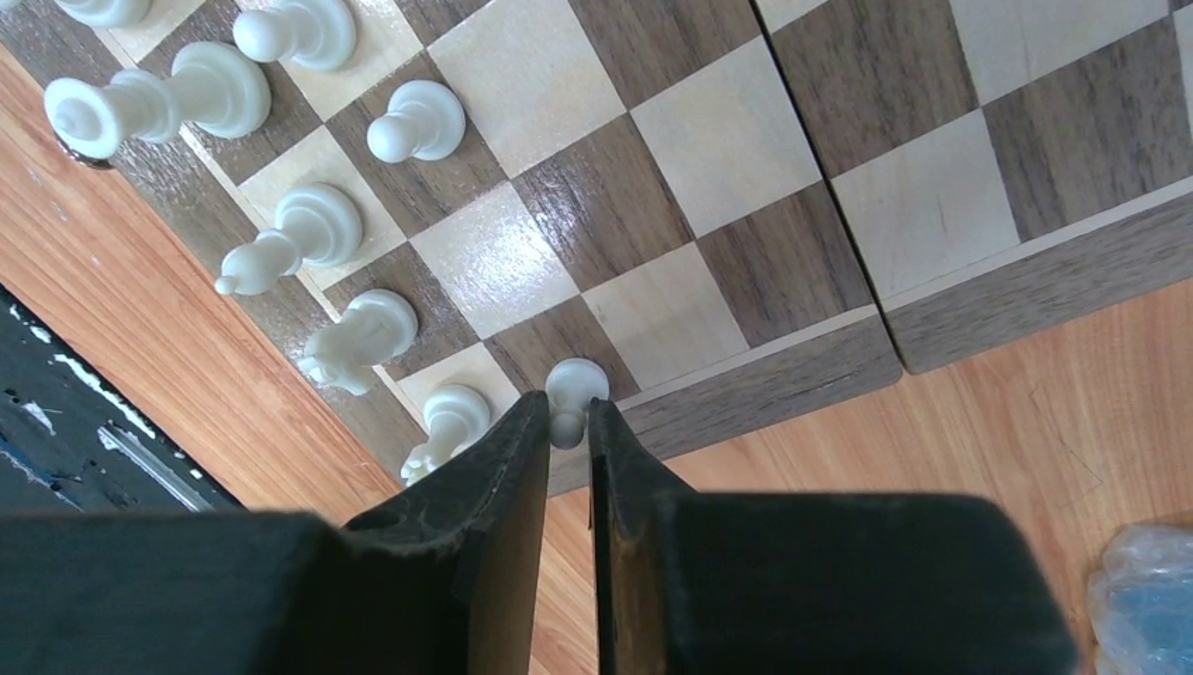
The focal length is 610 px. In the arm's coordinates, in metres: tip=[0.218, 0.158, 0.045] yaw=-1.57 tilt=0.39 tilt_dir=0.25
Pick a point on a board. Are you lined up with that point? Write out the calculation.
Board: at (619, 235)
Spot straight below the gripper: (566, 407)
Gap right in the picture ≈ 0.012 m
Gap up in the picture ≈ 0.042 m
Picture right, in the arm's axes = (cos(yaw), sin(yaw)) = (cos(-1.57), sin(-1.57)) = (0.001, -1.000)
Picture up, in the arm's axes = (-sin(yaw), cos(yaw)) = (1.000, 0.001)
Move = gap right × picture right + gap up × picture up = 0.012 × (0.001, -1.000) + 0.042 × (1.000, 0.001) = (0.042, -0.012) m
Target = tip + move = (0.218, 0.158) + (0.042, -0.012) = (0.260, 0.146) m
Distance to move = √(0.042² + (-0.012)²) = 0.044 m
Lined up (within 0.02 m)? 0.044 ≥ 0.02, so no
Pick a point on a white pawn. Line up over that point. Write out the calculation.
White pawn: at (415, 132)
Spot straight below the gripper: (566, 407)
Gap right in the picture ≈ -0.025 m
Gap up in the picture ≈ 0.067 m
Picture right, in the arm's axes = (cos(yaw), sin(yaw)) = (cos(-1.57), sin(-1.57)) = (0.001, -1.000)
Picture up, in the arm's axes = (-sin(yaw), cos(yaw)) = (1.000, 0.001)
Move = gap right × picture right + gap up × picture up = -0.025 × (0.001, -1.000) + 0.067 × (1.000, 0.001) = (0.067, 0.025) m
Target = tip + move = (0.218, 0.158) + (0.067, 0.025) = (0.285, 0.183) m
Distance to move = √(0.067² + 0.025²) = 0.072 m
Lined up before the move (within 0.02 m)? 0.072 ≥ 0.02, so no
